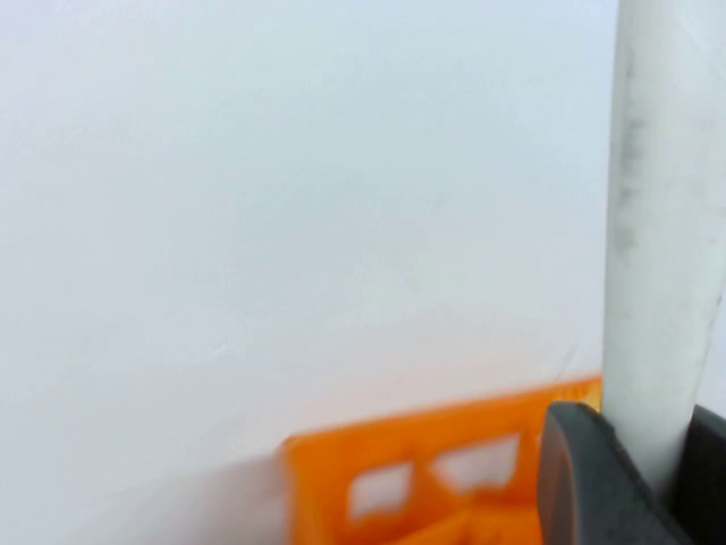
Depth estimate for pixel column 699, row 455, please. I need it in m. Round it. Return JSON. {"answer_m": 0.10}
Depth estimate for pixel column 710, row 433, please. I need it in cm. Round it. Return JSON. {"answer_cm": 10}
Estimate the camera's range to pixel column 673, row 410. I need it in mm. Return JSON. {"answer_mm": 104}
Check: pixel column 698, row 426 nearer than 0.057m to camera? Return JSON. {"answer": false}
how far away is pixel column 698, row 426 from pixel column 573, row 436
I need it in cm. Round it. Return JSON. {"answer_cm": 2}
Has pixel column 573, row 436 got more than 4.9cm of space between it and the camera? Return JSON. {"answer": true}
